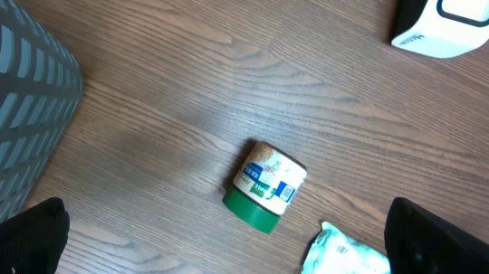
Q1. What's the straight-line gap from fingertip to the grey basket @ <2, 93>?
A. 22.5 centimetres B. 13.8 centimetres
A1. B

